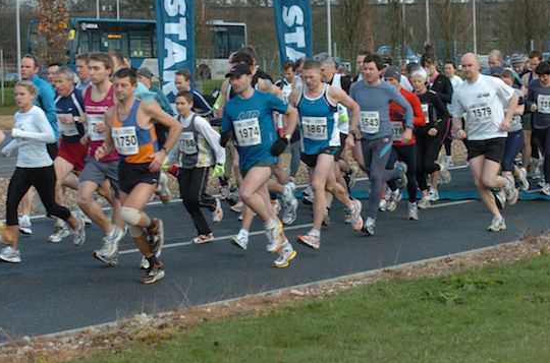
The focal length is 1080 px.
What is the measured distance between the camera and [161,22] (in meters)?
16.8

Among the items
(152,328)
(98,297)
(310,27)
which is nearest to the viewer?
(152,328)

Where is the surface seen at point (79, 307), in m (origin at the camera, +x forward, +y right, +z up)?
(8.68, -1.56, -1.01)

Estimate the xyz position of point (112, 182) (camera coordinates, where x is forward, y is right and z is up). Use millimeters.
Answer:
(10677, -1604, -10)

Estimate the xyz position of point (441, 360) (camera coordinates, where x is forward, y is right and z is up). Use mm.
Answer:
(6376, 983, -1059)

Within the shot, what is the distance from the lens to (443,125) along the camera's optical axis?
47.9ft

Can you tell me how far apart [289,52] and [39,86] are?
815 cm

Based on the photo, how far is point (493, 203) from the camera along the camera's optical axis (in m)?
12.1

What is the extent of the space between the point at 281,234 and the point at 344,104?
6.59ft

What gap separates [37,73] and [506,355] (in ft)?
25.7

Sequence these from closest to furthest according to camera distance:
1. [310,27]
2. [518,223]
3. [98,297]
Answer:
[98,297] → [518,223] → [310,27]

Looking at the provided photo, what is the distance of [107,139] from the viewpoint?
989 cm

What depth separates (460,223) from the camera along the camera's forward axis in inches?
511

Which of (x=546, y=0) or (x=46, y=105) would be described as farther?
(x=546, y=0)

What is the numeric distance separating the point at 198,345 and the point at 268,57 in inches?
1745

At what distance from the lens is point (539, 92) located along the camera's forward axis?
50.2 feet

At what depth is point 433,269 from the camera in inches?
384

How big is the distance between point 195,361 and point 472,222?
713 cm

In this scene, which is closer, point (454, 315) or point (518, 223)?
point (454, 315)

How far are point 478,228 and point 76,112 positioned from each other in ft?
15.6

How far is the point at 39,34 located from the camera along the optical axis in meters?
44.0

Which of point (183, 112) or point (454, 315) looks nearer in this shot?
point (454, 315)

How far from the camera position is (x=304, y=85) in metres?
11.7
